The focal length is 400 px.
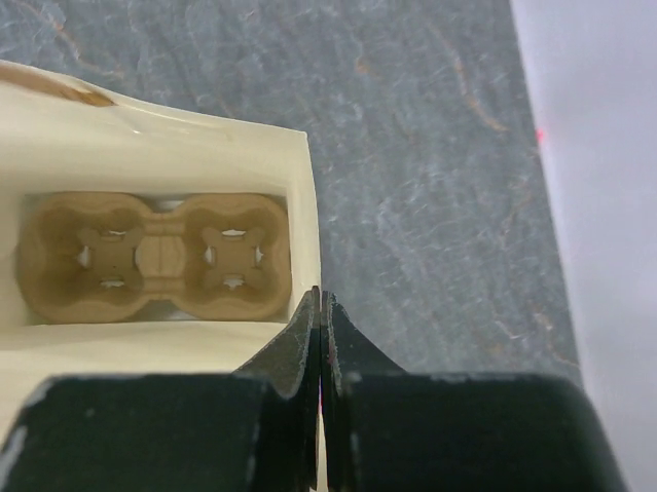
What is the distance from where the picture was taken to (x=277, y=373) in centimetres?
7.9

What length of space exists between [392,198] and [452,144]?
4.75 inches

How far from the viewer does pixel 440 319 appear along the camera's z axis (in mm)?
484

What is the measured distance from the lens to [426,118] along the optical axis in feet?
1.678

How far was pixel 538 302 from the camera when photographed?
538 millimetres

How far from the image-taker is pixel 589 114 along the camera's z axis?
51.4 centimetres

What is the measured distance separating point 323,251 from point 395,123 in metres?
0.187

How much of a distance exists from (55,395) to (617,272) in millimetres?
611

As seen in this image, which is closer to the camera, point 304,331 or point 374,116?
point 304,331

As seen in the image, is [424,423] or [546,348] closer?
[424,423]

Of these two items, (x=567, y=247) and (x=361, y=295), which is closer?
(x=361, y=295)

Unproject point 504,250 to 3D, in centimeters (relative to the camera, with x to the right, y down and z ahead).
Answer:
(23.1, 0.5, 52.8)

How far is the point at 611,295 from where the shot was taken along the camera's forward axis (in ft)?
1.688

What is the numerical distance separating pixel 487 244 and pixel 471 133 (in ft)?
0.494

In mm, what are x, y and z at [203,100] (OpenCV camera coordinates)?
(-131, -153, 419)

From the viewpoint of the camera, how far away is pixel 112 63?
0.393m

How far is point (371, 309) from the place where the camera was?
0.455 meters
